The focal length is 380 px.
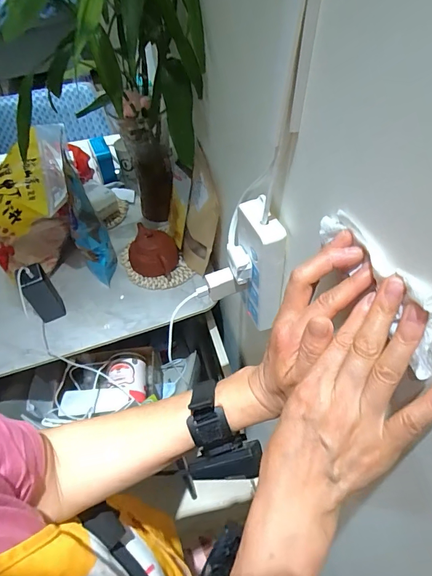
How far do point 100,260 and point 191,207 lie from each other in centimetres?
22.4

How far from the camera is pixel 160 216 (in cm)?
104.5

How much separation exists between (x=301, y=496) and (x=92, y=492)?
0.632 feet

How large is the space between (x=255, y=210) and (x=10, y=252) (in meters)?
0.569

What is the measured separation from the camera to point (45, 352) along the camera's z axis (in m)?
0.775

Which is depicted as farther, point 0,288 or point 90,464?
point 0,288

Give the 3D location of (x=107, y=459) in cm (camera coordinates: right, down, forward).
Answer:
(-10.0, 15.8, 34.9)

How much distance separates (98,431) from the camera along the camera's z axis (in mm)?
365

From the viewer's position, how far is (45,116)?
123.3 centimetres

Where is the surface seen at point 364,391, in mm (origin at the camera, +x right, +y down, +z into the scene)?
(99, 69, 255)

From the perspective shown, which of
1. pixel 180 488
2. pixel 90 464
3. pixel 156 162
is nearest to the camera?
pixel 90 464

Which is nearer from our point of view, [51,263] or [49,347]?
[49,347]

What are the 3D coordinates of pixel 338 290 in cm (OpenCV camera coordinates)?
(9.2, 0.2, 28.6)

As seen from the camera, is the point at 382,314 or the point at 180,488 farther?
the point at 180,488

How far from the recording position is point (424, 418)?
235 mm

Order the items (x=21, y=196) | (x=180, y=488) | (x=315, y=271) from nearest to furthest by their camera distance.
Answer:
(x=315, y=271)
(x=21, y=196)
(x=180, y=488)

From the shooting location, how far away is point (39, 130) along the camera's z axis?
863 millimetres

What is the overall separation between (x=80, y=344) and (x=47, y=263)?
0.209 m

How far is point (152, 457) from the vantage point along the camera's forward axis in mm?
347

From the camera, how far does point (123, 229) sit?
3.201 ft

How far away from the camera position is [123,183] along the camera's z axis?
1.060m

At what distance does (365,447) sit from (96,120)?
130.8 centimetres

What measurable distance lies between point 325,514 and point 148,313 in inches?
23.97
